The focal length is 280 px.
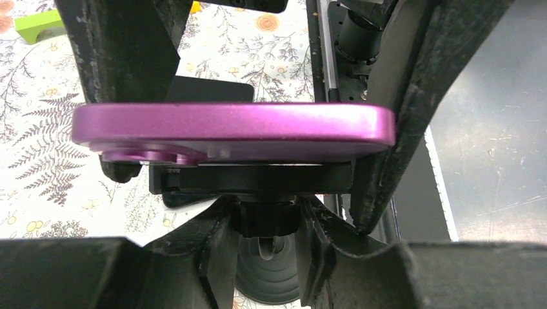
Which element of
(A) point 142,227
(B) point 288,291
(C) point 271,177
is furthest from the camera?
(A) point 142,227

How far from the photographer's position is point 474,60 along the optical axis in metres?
0.41

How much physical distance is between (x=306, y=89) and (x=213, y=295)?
34.1 centimetres

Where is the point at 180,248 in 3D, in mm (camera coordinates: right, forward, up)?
(-23, 66, -22)

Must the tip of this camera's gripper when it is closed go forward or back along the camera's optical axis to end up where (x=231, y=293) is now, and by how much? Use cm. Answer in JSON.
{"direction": "back", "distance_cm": 3.4}

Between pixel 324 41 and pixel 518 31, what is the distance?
0.32 m

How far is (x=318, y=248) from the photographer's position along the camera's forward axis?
8.5 centimetres

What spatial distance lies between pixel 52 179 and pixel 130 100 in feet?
1.07

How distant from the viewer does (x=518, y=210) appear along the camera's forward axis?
0.32m

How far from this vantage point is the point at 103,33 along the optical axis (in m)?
0.07

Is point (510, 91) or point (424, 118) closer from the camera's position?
point (424, 118)

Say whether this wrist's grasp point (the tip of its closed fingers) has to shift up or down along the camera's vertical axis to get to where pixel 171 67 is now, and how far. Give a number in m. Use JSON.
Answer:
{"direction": "up", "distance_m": 0.053}

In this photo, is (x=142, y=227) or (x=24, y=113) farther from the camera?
(x=24, y=113)

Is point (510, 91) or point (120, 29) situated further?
point (510, 91)

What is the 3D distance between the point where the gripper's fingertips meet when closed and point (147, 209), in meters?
0.22

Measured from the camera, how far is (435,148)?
35.4cm

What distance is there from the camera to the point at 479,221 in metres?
0.32

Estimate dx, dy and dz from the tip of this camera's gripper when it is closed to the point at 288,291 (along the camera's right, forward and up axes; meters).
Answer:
(0.015, 0.125, -0.114)

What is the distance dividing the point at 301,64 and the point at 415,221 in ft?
0.85

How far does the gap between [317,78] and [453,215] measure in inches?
9.67

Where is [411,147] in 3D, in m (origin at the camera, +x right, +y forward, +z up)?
(0.032, 0.065, 0.002)

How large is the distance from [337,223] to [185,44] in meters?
0.40

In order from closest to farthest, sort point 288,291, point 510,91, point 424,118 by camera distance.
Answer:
point 424,118, point 288,291, point 510,91

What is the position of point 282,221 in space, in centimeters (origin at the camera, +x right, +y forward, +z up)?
(0.3, 11.5, -2.6)

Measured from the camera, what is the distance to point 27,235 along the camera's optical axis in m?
0.30

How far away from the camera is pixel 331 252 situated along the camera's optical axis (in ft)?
0.23

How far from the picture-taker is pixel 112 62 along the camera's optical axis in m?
0.07
